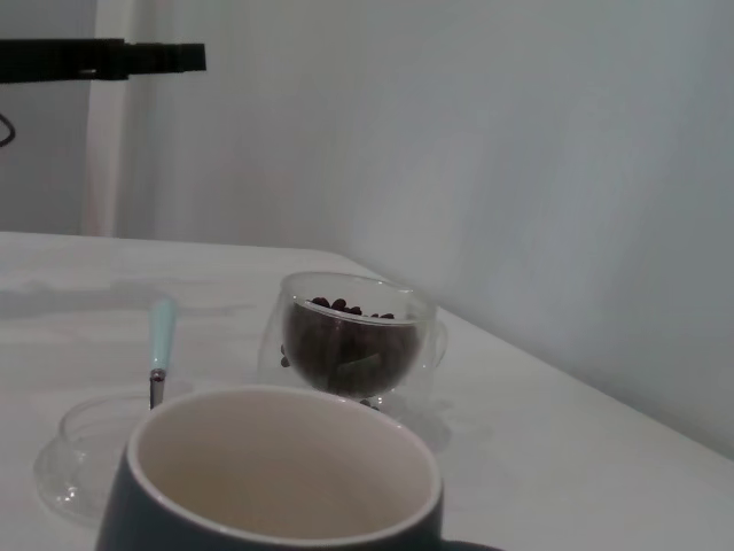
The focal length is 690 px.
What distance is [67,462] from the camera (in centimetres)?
31.5

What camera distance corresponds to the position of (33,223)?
1307 millimetres

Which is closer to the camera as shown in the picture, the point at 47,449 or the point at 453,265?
the point at 47,449

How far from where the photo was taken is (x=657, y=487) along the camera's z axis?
398 millimetres

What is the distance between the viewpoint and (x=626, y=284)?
52.4cm

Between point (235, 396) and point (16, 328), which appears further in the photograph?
point (16, 328)

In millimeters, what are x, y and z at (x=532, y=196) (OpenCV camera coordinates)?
(134, -68, 591)

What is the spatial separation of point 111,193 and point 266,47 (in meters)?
0.590

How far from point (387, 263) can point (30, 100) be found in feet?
2.749

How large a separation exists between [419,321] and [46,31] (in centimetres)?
113.3

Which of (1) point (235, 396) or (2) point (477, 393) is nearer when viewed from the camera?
(1) point (235, 396)

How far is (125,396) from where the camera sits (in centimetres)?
38.4

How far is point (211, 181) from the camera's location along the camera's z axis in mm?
1125

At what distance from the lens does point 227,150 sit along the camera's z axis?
3.504 ft

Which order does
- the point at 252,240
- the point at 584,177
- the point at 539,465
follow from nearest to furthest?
1. the point at 539,465
2. the point at 584,177
3. the point at 252,240

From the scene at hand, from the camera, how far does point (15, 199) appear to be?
128.0 centimetres

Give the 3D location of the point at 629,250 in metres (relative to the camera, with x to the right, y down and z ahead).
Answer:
(0.189, -0.020, 0.520)

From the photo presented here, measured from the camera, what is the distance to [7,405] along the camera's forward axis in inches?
14.09

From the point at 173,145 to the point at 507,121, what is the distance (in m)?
0.806

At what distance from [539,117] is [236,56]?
1.930 feet

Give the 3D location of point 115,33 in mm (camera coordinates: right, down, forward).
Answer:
(-470, -441, 1272)

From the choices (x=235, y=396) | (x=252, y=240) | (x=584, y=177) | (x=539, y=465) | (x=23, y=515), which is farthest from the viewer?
(x=252, y=240)

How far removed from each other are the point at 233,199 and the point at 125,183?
48.8cm
